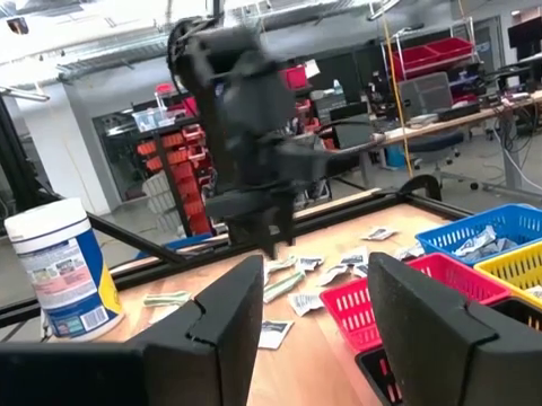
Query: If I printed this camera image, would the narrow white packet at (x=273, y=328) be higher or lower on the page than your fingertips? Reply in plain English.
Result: The narrow white packet at (x=273, y=328) is lower in the camera image.
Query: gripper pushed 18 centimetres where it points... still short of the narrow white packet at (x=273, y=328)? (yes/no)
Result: Yes.
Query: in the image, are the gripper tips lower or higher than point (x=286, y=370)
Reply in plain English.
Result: The gripper tips are higher in the image.
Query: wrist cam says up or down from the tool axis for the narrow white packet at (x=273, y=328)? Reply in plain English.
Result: To be aimed dead at the narrow white packet at (x=273, y=328), I should move in my camera view down.
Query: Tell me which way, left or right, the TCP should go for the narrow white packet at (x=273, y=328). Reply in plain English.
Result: With the gripper as reference, the narrow white packet at (x=273, y=328) sits to the left.
